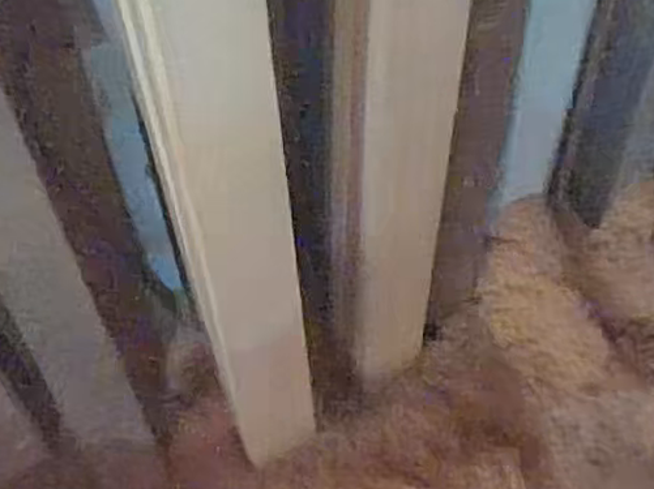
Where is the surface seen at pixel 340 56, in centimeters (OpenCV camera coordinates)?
(1.5, -22.0, 96.2)

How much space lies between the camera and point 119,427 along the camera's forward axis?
114.2cm

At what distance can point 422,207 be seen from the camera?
1.078m

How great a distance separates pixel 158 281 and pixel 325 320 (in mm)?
274

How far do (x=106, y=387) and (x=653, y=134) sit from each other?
0.928 m

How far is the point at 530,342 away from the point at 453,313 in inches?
4.98

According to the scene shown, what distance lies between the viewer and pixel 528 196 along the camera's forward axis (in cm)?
129.7

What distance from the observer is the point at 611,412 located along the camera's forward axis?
1.329m

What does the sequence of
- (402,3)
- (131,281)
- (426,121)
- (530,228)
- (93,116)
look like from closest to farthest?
1. (402,3)
2. (426,121)
3. (93,116)
4. (131,281)
5. (530,228)

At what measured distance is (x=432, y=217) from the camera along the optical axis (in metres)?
1.102

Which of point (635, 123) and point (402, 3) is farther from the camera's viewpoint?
point (635, 123)

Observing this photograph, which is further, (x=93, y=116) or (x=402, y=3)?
(x=93, y=116)

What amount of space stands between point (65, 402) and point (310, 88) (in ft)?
1.713

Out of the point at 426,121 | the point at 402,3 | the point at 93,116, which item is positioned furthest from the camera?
the point at 93,116

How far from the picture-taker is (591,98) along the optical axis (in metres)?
1.315

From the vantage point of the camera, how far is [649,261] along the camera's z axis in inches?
57.96

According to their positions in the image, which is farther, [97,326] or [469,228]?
[469,228]

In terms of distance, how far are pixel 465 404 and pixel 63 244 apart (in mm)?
689

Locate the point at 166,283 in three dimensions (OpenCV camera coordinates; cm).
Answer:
(-24.3, 5.9, 124.4)

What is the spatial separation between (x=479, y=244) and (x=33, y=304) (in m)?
0.681

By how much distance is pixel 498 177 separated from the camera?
1.250 m

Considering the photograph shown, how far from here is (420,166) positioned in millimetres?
1029

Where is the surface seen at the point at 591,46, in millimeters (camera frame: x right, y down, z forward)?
(396, -299, 1268)
